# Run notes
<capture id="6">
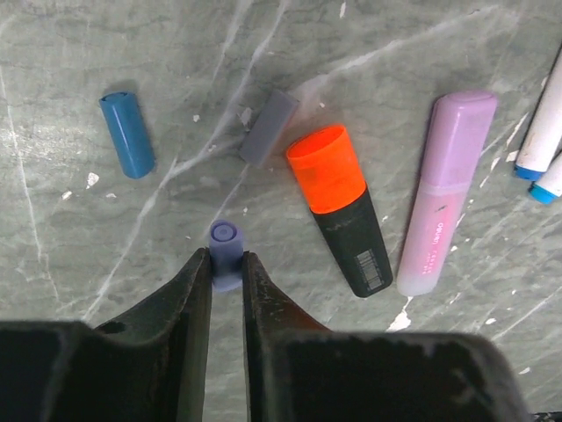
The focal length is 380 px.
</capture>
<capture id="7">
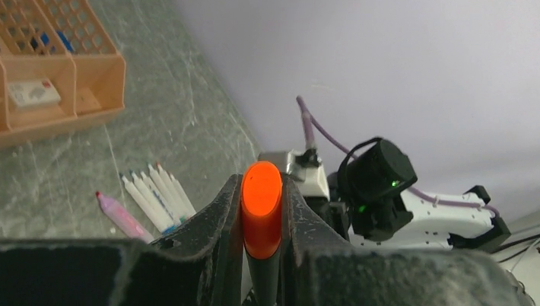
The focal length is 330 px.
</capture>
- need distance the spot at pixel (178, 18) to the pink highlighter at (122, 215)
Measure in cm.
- 58.6 cm
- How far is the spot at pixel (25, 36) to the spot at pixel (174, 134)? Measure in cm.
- 27.0 cm
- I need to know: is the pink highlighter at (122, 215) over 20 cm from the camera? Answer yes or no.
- yes
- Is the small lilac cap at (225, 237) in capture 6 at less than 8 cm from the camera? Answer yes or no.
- no
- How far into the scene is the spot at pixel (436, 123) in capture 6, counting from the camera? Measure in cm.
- 16.9 cm
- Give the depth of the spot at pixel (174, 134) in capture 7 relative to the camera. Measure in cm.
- 62.8 cm
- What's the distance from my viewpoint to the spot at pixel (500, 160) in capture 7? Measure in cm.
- 75.0 cm
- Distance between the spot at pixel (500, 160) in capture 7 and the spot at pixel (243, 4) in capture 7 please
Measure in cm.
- 73.9 cm
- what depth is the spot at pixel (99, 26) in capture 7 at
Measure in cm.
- 47.3 cm
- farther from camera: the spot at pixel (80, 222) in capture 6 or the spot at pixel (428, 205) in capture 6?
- the spot at pixel (428, 205) in capture 6
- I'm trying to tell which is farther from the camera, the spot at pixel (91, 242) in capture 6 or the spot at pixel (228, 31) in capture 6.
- the spot at pixel (91, 242) in capture 6
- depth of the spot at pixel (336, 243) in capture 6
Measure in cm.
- 18.5 cm
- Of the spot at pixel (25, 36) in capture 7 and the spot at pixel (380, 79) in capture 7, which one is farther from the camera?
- the spot at pixel (380, 79) in capture 7
